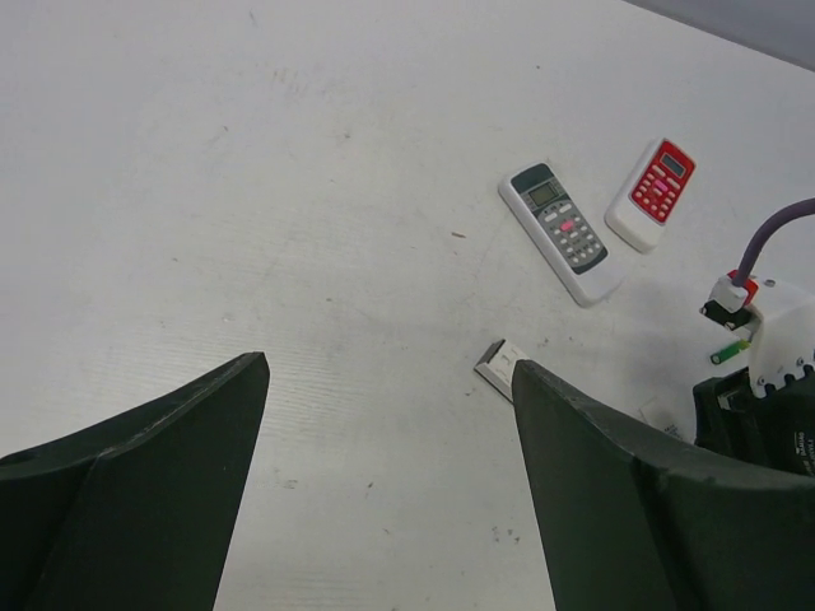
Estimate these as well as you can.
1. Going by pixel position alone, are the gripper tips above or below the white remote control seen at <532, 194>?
below
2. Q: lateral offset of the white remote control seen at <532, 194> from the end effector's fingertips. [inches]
right: 4.4 in
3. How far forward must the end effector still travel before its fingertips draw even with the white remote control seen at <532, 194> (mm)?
approx. 271 mm
